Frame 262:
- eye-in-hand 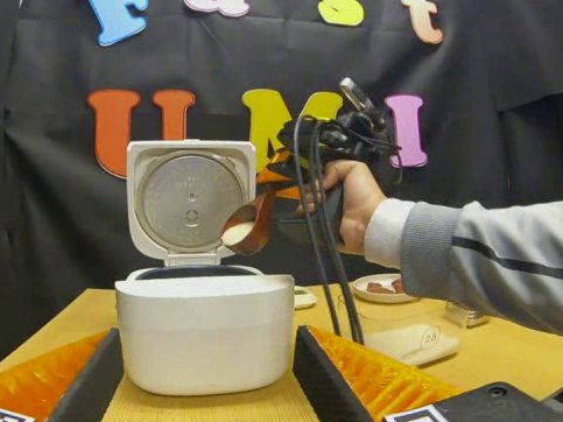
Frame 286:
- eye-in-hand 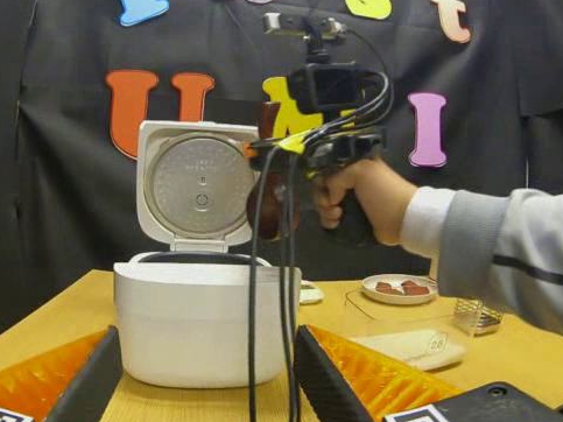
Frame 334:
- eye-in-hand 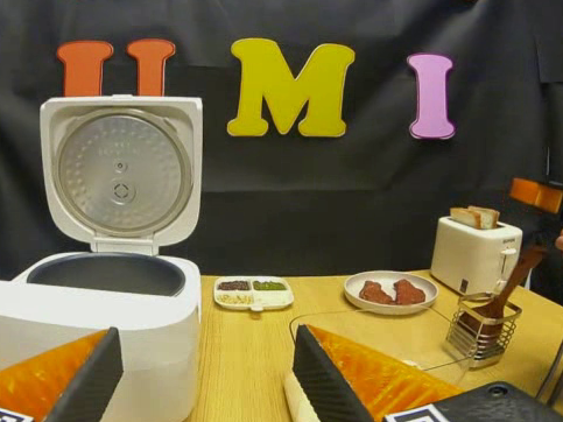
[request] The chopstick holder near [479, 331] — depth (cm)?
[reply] 44.3 centimeters
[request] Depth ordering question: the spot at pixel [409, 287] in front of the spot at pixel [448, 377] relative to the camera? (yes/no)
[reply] no
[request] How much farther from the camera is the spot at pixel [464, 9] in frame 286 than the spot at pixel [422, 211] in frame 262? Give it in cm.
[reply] 78.1 centimeters
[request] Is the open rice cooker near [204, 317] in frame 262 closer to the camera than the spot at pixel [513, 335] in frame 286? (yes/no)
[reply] yes
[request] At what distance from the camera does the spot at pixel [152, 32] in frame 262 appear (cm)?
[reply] 97.3 centimeters
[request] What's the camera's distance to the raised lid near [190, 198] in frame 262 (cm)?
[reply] 63.6 centimeters
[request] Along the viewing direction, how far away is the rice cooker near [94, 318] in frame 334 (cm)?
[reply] 24.6 centimeters
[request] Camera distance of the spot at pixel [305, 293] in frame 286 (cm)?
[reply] 81.4 centimeters
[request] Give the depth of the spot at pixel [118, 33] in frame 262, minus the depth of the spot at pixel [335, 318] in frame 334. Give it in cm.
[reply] 32.0 centimeters
